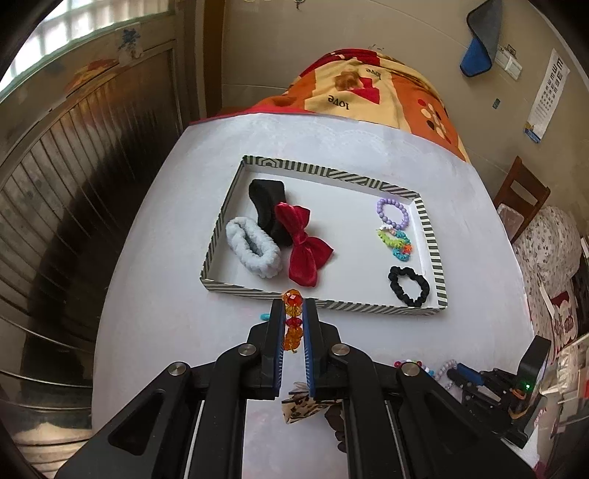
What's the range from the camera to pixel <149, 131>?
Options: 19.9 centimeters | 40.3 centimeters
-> 40.3 centimeters
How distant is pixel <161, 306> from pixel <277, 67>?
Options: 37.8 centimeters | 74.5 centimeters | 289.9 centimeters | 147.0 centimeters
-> 74.5 centimeters
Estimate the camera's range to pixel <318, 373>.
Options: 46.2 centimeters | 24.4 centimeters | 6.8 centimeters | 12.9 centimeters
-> 6.8 centimeters
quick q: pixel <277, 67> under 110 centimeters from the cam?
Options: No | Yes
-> Yes
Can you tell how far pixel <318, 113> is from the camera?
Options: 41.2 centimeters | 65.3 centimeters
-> 41.2 centimeters
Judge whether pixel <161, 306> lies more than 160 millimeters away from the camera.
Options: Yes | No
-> Yes
